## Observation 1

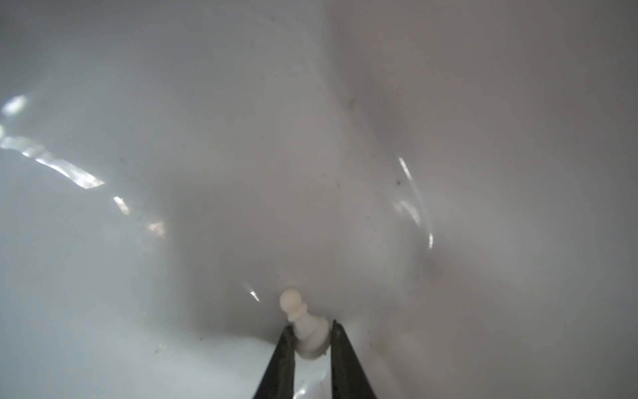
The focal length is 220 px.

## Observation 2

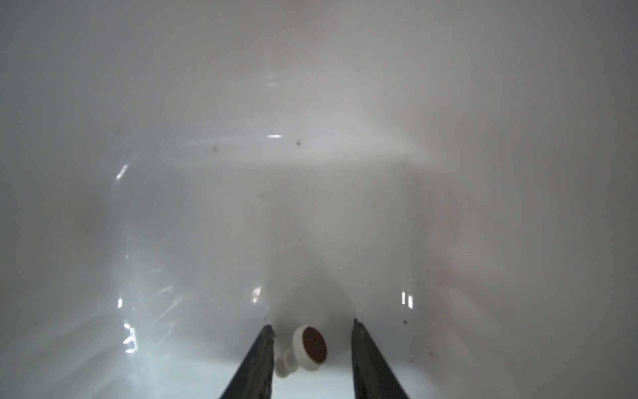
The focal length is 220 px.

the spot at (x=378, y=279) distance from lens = 0.09 m
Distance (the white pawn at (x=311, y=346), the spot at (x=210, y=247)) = 0.06 m
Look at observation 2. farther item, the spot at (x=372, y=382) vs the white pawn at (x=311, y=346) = the white pawn at (x=311, y=346)
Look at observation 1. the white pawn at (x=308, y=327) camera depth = 0.09 m
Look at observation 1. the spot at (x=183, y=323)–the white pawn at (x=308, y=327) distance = 0.05 m
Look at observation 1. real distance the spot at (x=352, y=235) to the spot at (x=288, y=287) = 0.03 m
